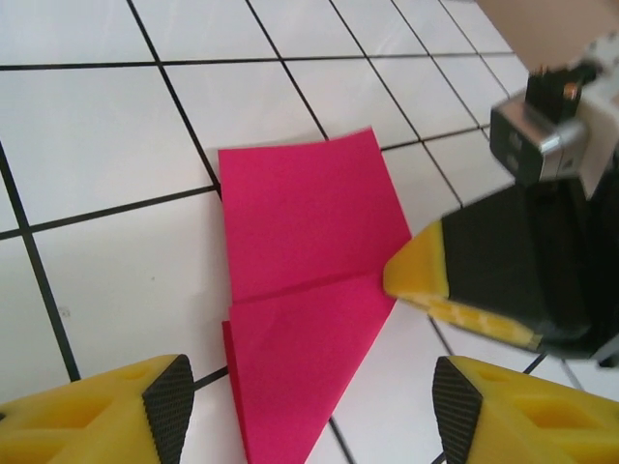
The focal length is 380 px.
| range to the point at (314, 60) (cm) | 33 |
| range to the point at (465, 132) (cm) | 38 |
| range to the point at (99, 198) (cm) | 20 |
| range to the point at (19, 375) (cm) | 16 |
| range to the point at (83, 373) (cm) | 17 |
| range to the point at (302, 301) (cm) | 20 |
